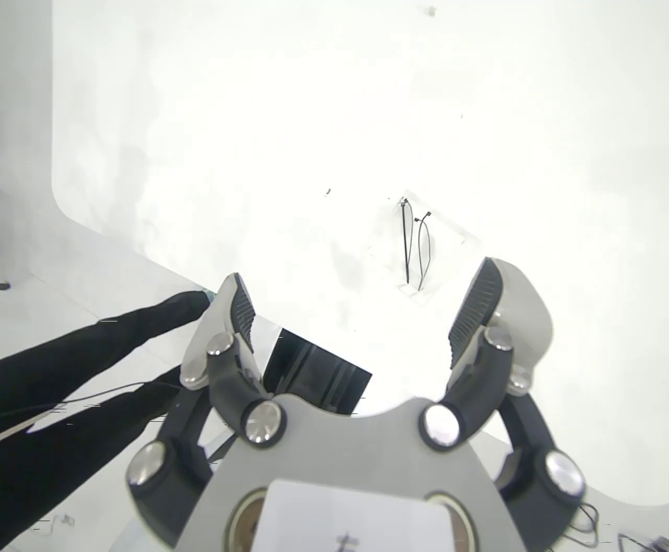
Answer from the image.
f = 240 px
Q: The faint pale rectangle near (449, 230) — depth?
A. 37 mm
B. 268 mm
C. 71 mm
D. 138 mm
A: B
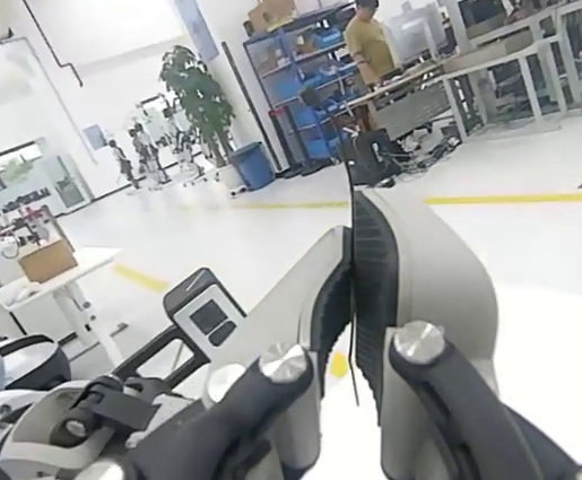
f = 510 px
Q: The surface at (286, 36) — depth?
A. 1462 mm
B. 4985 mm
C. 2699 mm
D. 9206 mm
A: B
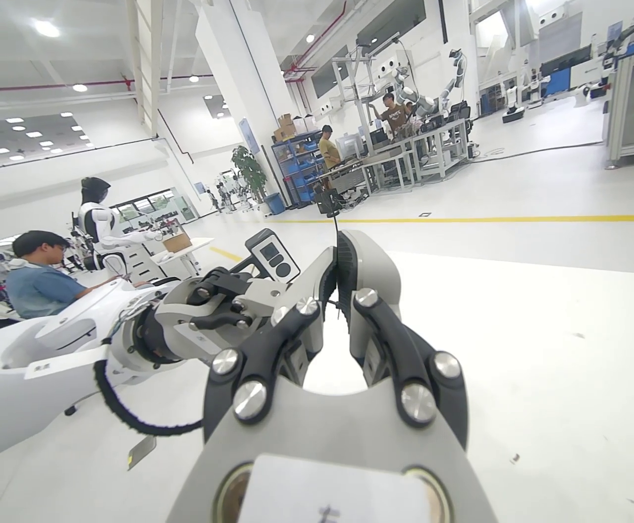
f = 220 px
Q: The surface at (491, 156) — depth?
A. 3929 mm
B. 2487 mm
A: A
